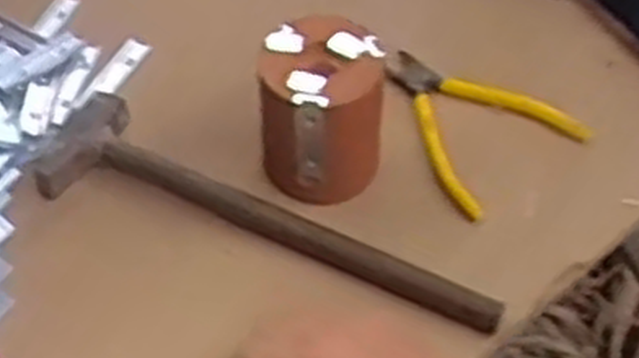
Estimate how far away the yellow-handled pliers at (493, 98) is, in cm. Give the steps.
Edge pixels: (388, 58), (589, 137)
Physical size across the line of sight ≈ 15.3 cm
Apparent size = sqrt((589 - 388)^2 + (137 - 58)^2) = 216 px
Focal length ≈ 1080 px
Distance = focal length * physical size / apparent size = 1080 * 15.3 / 216 = 76.5 cm
